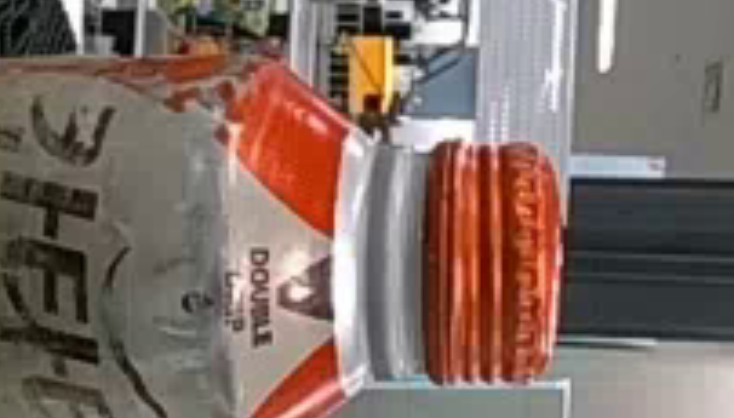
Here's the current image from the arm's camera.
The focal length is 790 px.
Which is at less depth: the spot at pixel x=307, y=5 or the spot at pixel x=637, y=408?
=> the spot at pixel x=307, y=5
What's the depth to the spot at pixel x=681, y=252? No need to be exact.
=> 1.5 meters
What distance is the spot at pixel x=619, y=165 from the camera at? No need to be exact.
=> 2.2 meters
